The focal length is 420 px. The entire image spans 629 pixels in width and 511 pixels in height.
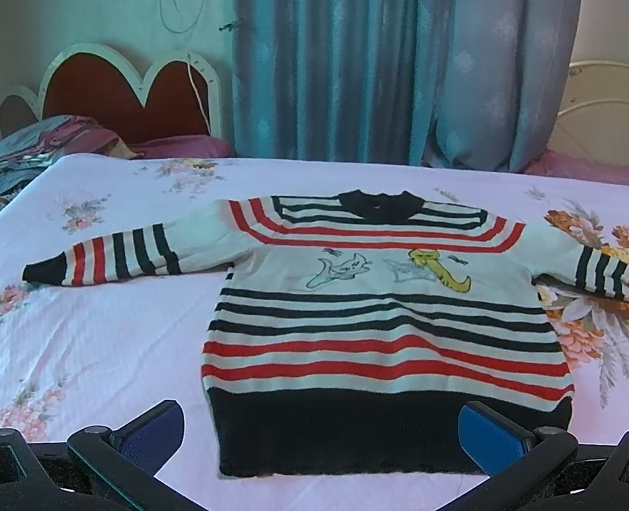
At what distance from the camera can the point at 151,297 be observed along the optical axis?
0.524 meters

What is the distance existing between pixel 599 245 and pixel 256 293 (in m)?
0.627

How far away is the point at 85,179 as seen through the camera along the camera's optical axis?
0.827 meters

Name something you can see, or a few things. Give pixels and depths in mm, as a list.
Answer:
- bed (43,342): 441 mm

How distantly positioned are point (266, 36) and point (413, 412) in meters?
1.704

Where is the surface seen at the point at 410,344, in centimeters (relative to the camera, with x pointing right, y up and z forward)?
(10.2, -9.3, 43.0)

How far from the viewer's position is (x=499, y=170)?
1.753 metres

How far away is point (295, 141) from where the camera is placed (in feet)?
6.239

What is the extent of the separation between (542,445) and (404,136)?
1905 mm

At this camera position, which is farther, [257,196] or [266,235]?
[257,196]

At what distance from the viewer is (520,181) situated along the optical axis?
0.872 metres

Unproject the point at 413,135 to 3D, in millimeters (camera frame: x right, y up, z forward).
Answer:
(438, 546, 1803)

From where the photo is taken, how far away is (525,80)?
5.116ft

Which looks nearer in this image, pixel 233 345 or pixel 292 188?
pixel 233 345

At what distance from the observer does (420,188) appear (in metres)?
0.819

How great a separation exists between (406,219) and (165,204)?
1.429ft

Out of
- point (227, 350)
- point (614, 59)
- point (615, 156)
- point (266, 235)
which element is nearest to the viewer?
point (227, 350)

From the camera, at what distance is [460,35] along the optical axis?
4.912ft
